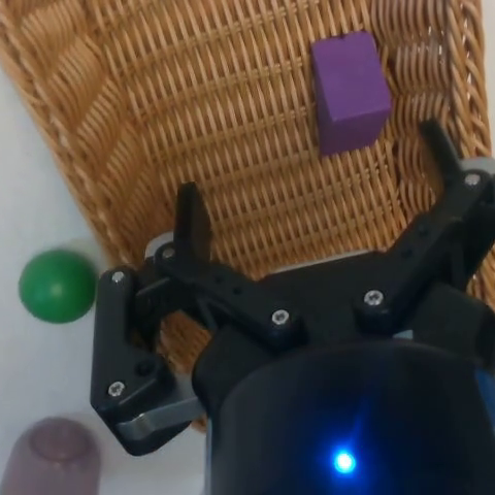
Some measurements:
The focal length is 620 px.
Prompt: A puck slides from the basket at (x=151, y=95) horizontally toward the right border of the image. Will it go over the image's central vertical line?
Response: Yes.

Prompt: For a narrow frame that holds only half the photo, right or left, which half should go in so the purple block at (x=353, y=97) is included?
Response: Right.

